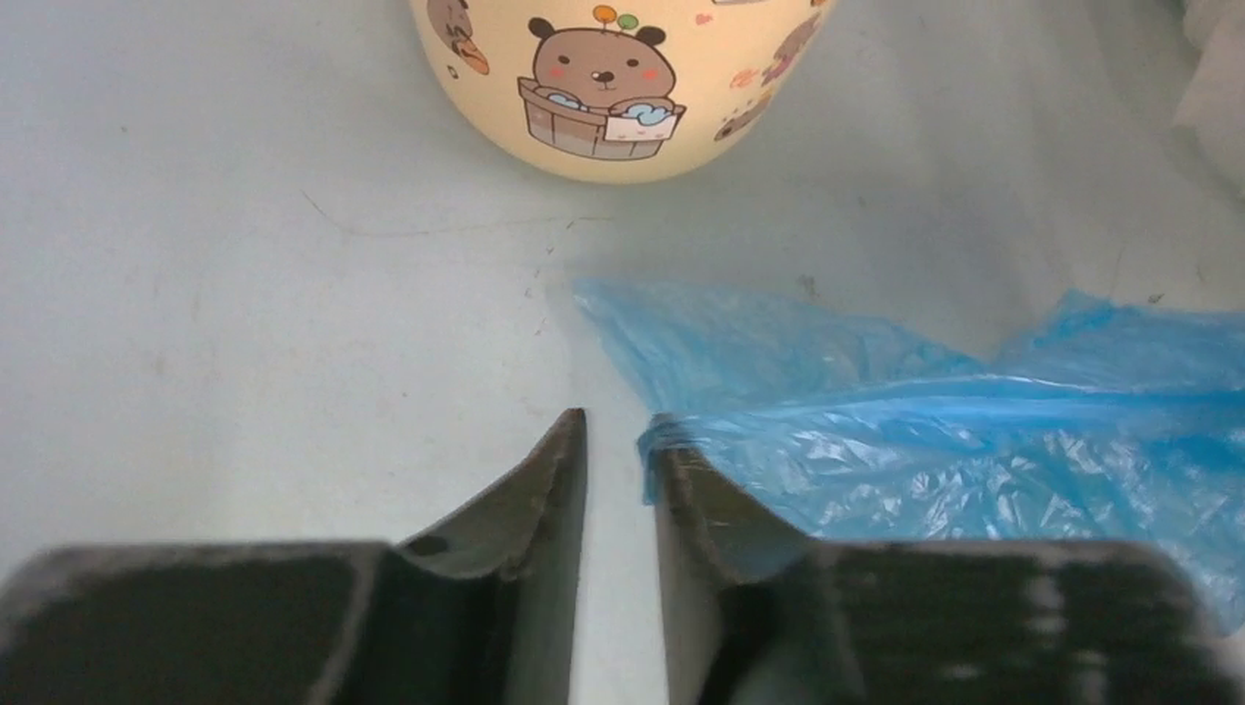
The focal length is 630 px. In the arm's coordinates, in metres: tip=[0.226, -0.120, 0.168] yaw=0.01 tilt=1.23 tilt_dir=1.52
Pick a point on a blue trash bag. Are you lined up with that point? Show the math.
Blue trash bag: at (871, 476)
Going straight down, the gripper lands at: (562, 504)
Error right in the image ~ 0.154 m
Error up in the image ~ 0.014 m
Image right, in the arm's axes = (cos(yaw), sin(yaw)) = (cos(0.01), sin(0.01)) = (1.000, 0.010)
Image up, in the arm's axes = (-sin(yaw), cos(yaw)) = (-0.010, 1.000)
Move = error right * image right + error up * image up = 0.154 * (1.000, 0.010) + 0.014 * (-0.010, 1.000) = (0.154, 0.016) m
Target = tip + move = (0.226, -0.120) + (0.154, 0.016) = (0.380, -0.104) m
Length of the move = sqrt(0.154**2 + 0.016**2) = 0.155 m
Lined up (within 0.02 m)? 0.155 >= 0.02, so no
